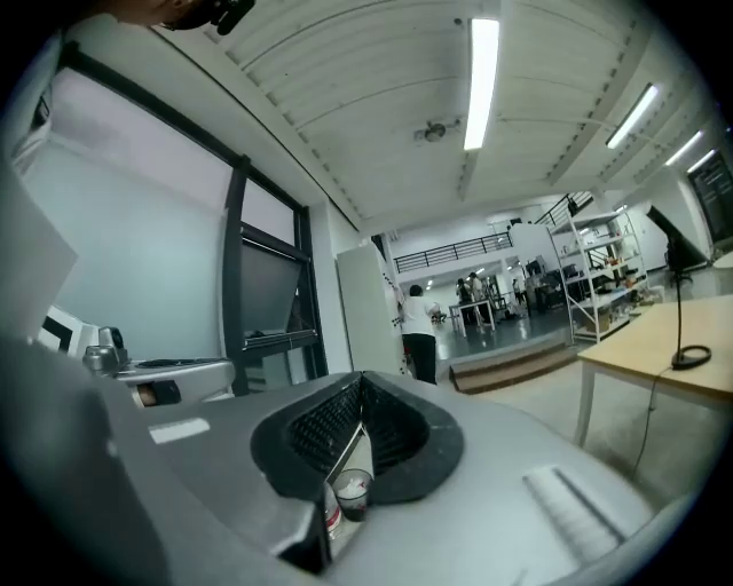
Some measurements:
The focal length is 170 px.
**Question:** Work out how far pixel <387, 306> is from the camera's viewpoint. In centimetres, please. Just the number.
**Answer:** 145.4

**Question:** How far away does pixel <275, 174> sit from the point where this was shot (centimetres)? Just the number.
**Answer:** 129.3

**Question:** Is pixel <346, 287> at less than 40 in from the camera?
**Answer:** no

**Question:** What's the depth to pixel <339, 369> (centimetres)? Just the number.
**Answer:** 149.6

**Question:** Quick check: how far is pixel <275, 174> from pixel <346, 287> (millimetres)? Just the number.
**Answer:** 1246

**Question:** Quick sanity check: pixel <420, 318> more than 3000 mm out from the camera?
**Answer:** no

